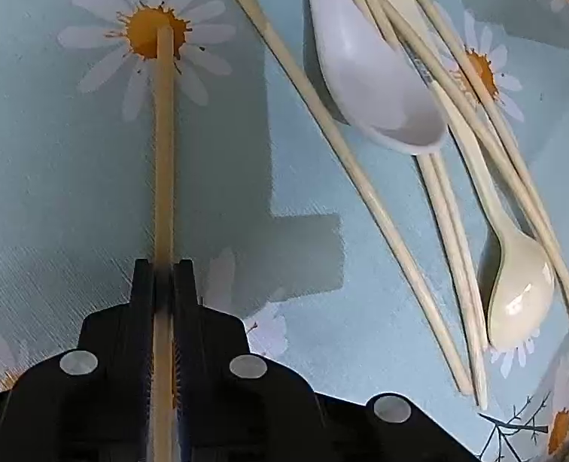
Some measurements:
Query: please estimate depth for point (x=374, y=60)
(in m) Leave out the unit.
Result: 0.152
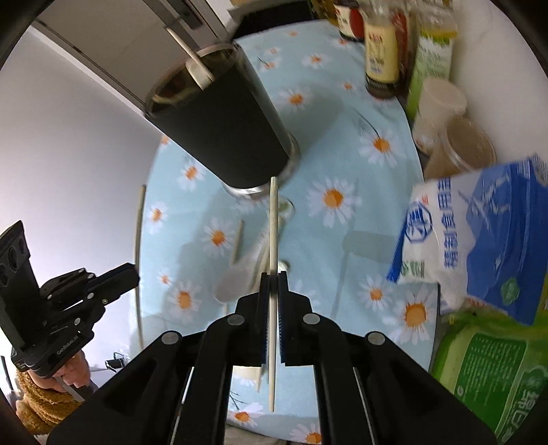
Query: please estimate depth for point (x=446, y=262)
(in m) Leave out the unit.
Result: 0.142
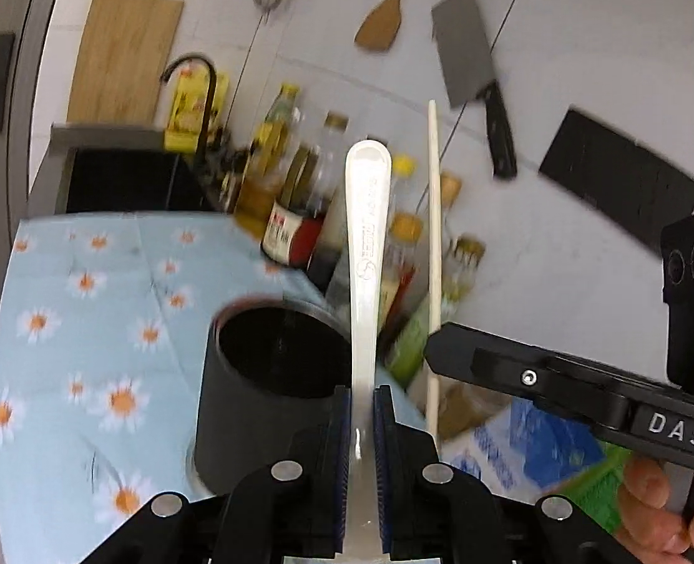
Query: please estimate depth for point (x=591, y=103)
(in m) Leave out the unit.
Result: 0.325
